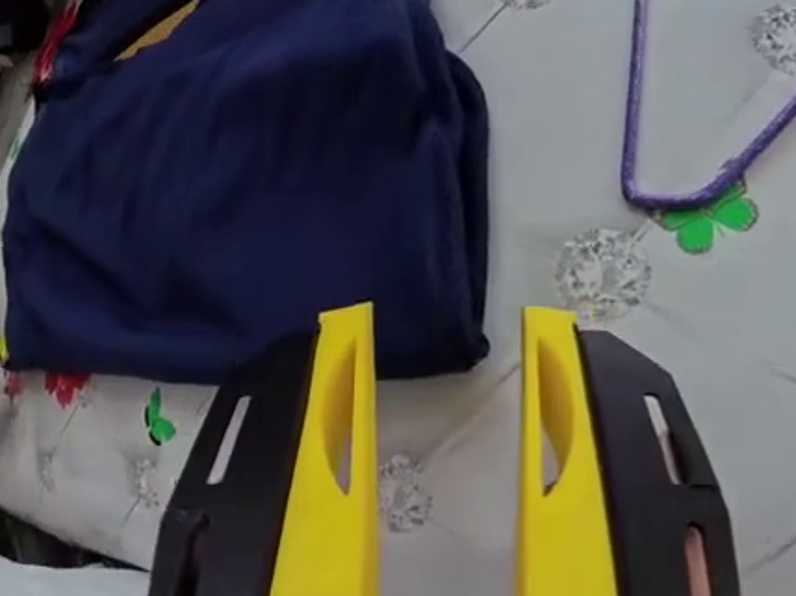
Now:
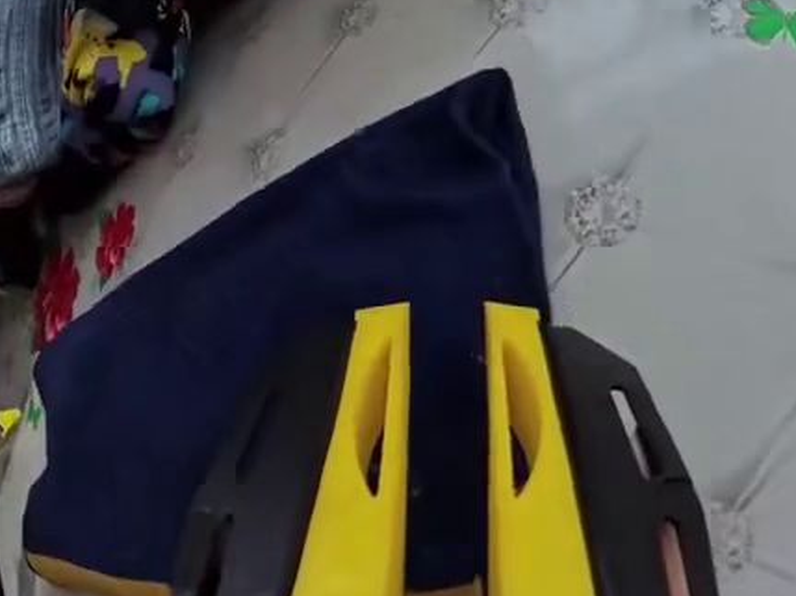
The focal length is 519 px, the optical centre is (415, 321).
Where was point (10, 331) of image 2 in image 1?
[7, 100]
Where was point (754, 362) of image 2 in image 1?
out of view
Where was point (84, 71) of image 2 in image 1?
out of view
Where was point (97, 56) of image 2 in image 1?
out of view
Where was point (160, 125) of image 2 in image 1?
out of view
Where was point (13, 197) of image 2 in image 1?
out of view
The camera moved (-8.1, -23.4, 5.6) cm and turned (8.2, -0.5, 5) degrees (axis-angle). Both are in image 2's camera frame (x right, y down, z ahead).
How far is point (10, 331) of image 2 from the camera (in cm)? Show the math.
In image 1: (7, 100)
Lens distortion: too large to triangulate
Estimated depth ≈ 68.4 cm
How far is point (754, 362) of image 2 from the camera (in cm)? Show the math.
In image 1: out of view, so can't triangulate
Estimated depth ≈ 19.2 cm
